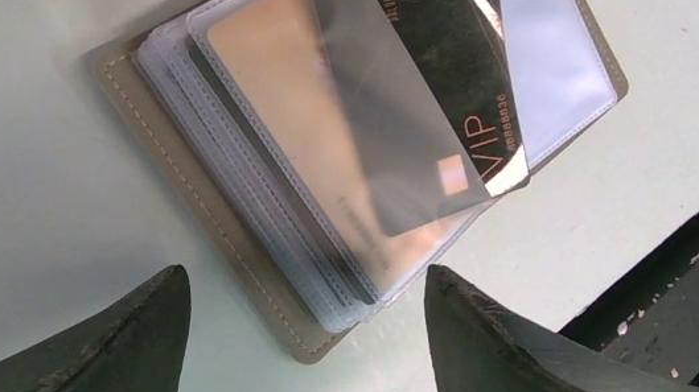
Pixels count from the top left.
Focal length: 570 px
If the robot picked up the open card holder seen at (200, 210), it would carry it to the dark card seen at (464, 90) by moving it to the right in the frame.
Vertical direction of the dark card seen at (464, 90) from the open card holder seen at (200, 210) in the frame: up
